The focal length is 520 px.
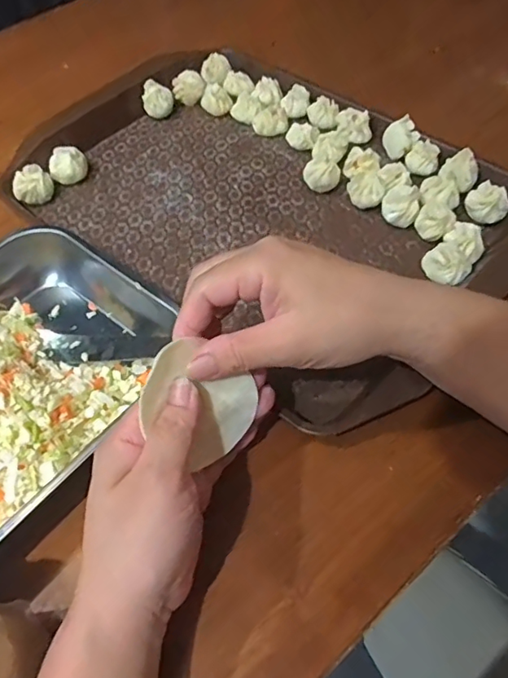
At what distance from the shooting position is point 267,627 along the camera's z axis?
0.28 m

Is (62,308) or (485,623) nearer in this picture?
(62,308)

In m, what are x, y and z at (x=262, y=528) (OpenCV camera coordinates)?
(0.005, 0.114, 0.310)

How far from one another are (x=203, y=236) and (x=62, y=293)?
0.12m

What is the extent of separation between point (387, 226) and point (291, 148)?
128 mm

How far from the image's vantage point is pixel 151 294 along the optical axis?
359 mm

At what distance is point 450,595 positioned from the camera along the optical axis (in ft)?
1.83

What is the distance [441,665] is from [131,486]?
1.553 ft

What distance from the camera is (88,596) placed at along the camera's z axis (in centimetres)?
22.3

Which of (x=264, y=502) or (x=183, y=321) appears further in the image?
(x=264, y=502)

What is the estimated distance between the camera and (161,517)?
0.23 m

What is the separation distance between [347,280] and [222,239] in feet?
0.66

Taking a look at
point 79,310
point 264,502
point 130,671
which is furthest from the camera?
point 79,310

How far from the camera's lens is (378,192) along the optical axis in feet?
1.42

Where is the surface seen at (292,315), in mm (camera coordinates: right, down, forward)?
(19, -11, 253)

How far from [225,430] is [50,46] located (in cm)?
56.9

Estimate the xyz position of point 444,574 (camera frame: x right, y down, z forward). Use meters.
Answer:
(0.213, 0.263, 0.570)

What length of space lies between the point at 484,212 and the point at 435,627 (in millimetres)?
429

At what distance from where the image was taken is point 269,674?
0.27m

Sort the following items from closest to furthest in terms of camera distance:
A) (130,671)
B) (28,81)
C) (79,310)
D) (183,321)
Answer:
(130,671) → (183,321) → (79,310) → (28,81)

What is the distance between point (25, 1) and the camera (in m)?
1.30

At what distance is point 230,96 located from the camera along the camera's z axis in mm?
538

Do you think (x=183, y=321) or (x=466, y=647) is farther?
(x=466, y=647)
